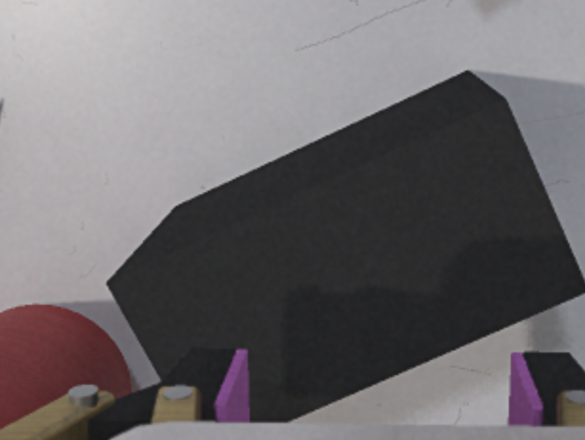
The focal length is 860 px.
What's the camera depth reading for the block at pixel (357, 254)?
A. 2 inches B. 1 inch C. 8 inches D. 4 inches
C.

Which sits closer to the camera, the spot at pixel (347, 418) or the spot at pixel (277, 322), in this frame?
A. the spot at pixel (277, 322) B. the spot at pixel (347, 418)
A.

Depth to the spot at pixel (576, 212), please.
A. 40 inches B. 11 inches C. 26 inches D. 17 inches
B.

what depth is the spot at pixel (290, 77) at
A. 3 inches B. 11 inches C. 5 inches D. 7 inches
B.

How far is the block at pixel (357, 254) away from the spot at pixel (576, 212)?
A. 8 inches B. 4 inches
B.

